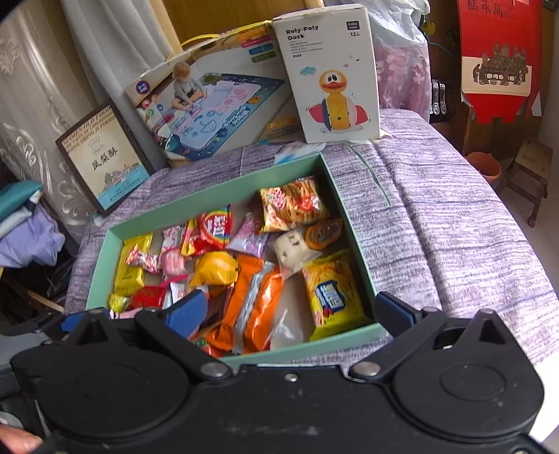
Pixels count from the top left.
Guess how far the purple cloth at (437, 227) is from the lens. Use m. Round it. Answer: ~0.28m
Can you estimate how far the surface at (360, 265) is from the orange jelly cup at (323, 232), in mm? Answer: ~70mm
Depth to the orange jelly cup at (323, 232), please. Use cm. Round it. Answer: ~30cm
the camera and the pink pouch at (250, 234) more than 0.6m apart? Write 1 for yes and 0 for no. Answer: 0
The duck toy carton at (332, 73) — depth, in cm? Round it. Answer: ~34cm
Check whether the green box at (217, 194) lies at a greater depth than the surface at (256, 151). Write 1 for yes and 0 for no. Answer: 0
